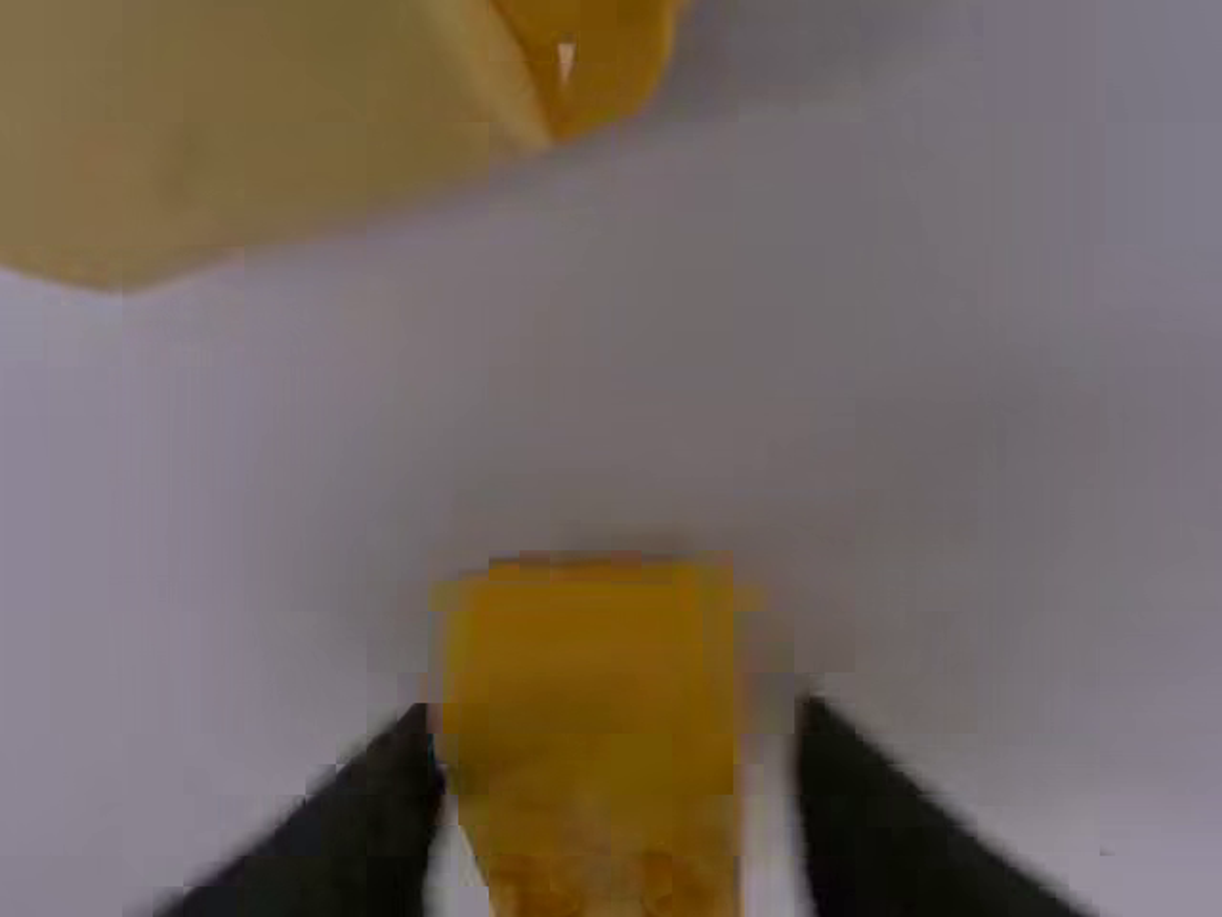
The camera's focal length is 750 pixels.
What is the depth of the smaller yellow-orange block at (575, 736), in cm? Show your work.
Real size: about 3.0 cm
Endpoints: (438, 736), (737, 736)
Size in pixels = 737 - 438 = 299 px
Depth = focal length * real size / size in pixels = 750 * 3.0 / 299 = 7.5 cm
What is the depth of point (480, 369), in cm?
7.9
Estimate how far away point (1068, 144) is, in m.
0.063
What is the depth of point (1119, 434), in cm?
7.5
